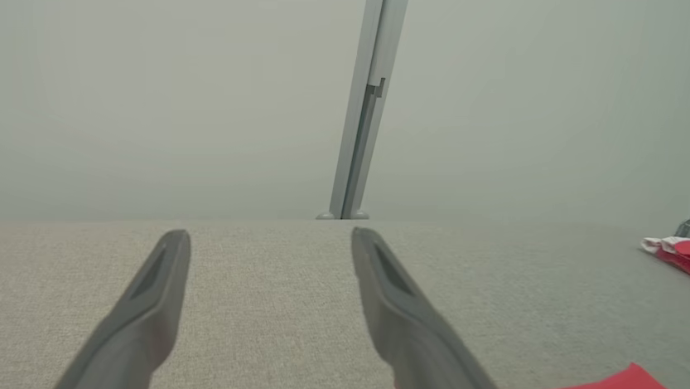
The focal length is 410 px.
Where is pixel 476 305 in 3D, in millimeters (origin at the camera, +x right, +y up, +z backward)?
(107, -93, -367)

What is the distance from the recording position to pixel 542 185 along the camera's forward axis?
0.943m

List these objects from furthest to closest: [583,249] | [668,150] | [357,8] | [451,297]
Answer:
[668,150] > [357,8] > [583,249] > [451,297]

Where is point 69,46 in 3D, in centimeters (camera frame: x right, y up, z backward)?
(-38.4, 20.8, -51.2)

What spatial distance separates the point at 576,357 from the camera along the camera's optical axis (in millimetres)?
333

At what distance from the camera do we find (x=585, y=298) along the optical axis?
421 millimetres

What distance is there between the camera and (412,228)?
504 millimetres

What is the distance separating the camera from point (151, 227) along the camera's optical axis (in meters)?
0.415

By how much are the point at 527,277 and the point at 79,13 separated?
632mm

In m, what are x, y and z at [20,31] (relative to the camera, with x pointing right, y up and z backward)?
(-0.436, 0.222, -0.479)

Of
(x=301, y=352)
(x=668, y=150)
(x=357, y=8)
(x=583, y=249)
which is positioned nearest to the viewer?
(x=301, y=352)

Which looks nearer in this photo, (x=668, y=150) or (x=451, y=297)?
(x=451, y=297)

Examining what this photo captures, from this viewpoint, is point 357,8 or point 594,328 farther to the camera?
point 357,8

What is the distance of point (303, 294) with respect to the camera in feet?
1.097

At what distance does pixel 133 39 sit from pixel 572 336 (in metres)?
0.615

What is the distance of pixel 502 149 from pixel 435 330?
33.90 inches

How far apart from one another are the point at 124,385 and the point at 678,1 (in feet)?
3.560

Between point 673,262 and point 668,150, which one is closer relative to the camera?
point 673,262

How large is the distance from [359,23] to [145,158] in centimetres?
41.2

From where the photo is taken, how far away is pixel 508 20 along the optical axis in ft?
2.492

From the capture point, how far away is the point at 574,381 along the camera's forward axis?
0.309 m

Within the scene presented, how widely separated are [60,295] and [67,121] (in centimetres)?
38.3

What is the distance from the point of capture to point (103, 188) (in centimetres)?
61.6
